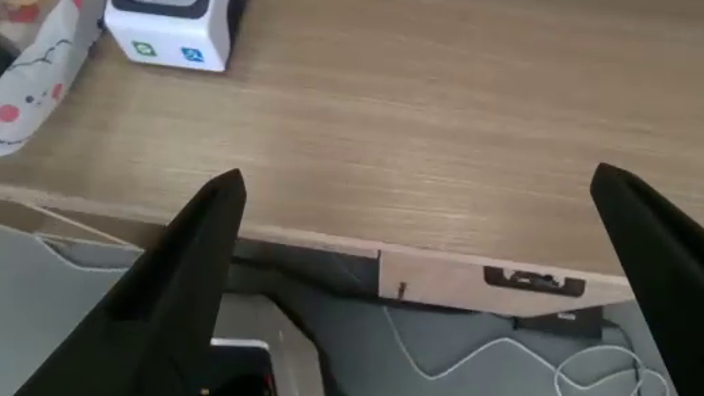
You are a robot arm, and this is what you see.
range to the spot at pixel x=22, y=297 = 43.7 in
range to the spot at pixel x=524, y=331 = 42.9 in
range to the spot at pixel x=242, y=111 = 16.2 in
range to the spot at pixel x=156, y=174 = 15.6 in
